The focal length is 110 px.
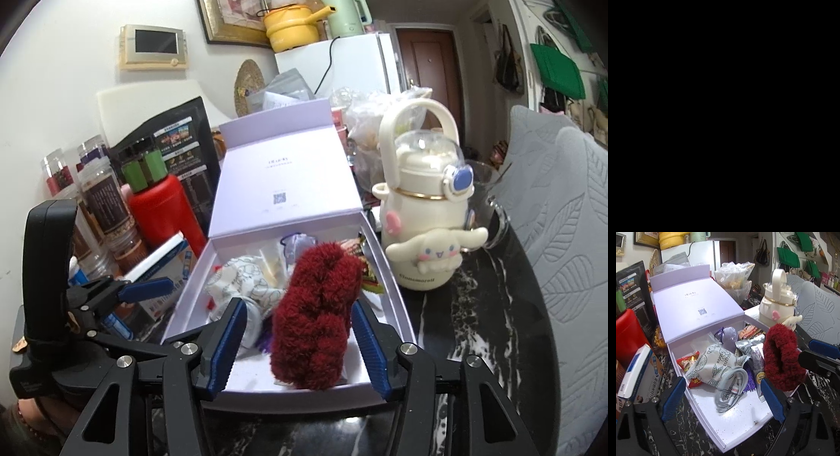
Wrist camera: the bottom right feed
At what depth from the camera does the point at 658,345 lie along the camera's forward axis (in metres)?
0.250

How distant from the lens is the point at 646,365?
148mm

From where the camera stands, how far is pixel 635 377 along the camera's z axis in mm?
115

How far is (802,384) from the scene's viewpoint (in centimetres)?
18.7

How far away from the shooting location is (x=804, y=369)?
121 millimetres

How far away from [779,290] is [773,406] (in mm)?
213

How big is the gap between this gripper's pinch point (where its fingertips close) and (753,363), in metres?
0.079

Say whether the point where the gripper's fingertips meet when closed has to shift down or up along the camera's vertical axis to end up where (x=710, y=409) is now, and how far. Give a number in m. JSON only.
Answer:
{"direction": "down", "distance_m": 0.073}

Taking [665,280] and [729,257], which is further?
[729,257]

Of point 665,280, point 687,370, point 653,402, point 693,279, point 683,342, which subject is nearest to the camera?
point 653,402

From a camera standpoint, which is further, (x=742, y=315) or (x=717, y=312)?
(x=742, y=315)

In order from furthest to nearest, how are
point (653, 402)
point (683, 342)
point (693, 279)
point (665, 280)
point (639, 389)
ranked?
point (693, 279) > point (665, 280) > point (683, 342) > point (639, 389) > point (653, 402)

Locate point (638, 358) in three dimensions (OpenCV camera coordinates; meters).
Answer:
(-0.161, 0.024, 0.138)

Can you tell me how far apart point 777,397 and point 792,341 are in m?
0.089

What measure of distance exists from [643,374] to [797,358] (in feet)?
0.797

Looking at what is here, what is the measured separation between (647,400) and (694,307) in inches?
9.53

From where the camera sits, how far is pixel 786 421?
0.047m

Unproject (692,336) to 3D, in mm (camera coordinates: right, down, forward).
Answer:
(-81, -17, 230)

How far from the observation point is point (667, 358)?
0.796 feet

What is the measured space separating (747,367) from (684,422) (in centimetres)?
16.0

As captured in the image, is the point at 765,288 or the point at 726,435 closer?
the point at 726,435

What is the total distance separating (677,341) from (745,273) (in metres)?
0.373

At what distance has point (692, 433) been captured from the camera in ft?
0.401

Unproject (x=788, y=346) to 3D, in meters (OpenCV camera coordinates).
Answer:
(0.083, 0.002, 0.127)

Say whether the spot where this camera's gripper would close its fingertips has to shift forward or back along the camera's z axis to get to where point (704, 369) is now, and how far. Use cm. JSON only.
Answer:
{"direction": "forward", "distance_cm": 2.7}

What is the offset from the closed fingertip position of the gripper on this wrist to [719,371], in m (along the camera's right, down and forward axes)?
(-0.006, 0.001, 0.029)

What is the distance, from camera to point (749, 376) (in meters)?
0.197
